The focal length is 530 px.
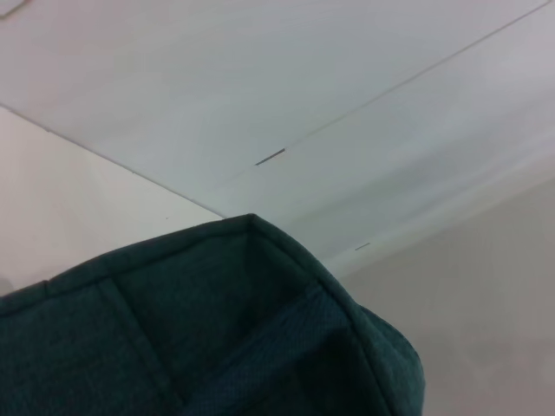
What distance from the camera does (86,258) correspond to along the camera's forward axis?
0.421 metres

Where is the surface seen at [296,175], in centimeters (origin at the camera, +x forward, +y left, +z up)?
(74.6, -3.4, 5.0)

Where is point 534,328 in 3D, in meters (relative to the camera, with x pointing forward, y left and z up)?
(1.391, -0.684, -0.307)

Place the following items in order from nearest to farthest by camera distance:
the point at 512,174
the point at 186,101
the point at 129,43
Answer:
1. the point at 129,43
2. the point at 186,101
3. the point at 512,174

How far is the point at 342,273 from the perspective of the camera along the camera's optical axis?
1466 mm

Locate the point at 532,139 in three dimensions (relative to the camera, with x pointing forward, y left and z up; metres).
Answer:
(1.003, -0.489, 0.134)

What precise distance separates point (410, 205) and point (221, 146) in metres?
0.623

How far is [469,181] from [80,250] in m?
0.894

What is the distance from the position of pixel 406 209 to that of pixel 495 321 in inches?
20.58

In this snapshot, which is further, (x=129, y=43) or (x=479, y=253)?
(x=479, y=253)

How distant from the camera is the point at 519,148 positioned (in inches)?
40.32

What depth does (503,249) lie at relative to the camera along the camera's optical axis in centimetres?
142.7

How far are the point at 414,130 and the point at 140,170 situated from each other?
0.397 m

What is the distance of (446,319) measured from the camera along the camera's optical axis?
1443mm

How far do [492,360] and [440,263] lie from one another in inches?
11.18

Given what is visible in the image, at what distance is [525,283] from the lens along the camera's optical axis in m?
1.407

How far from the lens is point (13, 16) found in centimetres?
34.4

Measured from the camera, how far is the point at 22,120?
431 millimetres

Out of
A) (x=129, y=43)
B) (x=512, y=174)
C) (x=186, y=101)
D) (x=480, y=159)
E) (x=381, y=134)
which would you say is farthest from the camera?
(x=512, y=174)

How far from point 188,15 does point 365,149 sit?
1.337 feet

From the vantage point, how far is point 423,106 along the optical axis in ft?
2.274

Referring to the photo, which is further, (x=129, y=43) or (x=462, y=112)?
(x=462, y=112)

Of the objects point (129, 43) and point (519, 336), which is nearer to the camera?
point (129, 43)
